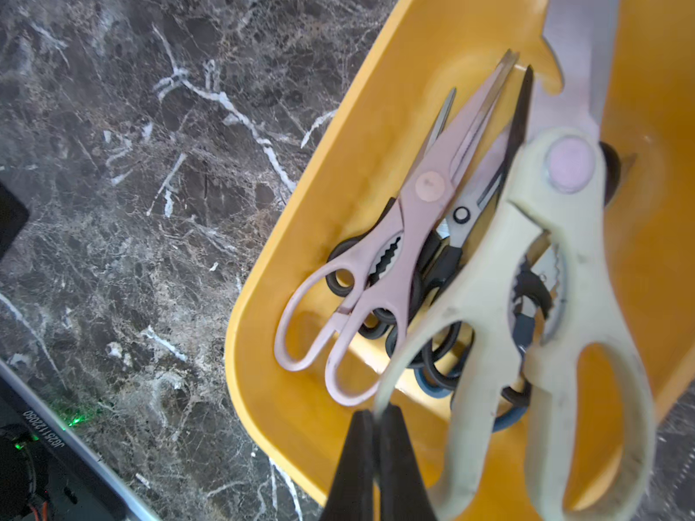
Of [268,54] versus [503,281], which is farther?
[268,54]

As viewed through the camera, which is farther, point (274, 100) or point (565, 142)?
point (274, 100)

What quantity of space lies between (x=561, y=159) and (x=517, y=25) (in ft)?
0.44

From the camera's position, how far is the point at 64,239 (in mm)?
267

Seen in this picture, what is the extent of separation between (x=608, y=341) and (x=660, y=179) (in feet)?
0.45

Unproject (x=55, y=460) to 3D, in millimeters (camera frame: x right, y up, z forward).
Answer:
(-235, -151, 253)

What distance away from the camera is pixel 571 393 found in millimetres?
77

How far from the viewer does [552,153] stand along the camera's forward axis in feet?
0.24

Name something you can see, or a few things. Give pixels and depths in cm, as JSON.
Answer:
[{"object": "cream-white scissors", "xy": [536, 193], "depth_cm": 7.5}, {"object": "shallow yellow plastic storage box", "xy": [266, 406], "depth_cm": 15.2}, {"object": "cream-handled metal scissors", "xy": [563, 203], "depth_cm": 7.4}]

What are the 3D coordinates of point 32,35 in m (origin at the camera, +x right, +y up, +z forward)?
(-0.276, 0.185, 0.279)

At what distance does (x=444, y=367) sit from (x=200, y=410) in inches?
7.22

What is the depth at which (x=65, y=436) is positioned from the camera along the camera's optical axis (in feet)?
0.87

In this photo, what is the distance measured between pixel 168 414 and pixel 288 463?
0.15 metres

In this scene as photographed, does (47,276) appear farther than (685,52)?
Yes

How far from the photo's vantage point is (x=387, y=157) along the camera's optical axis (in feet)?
0.59

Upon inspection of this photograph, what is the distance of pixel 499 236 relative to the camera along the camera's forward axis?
3.10 inches

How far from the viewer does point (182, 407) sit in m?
0.23

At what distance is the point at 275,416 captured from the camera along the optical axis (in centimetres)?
15.2
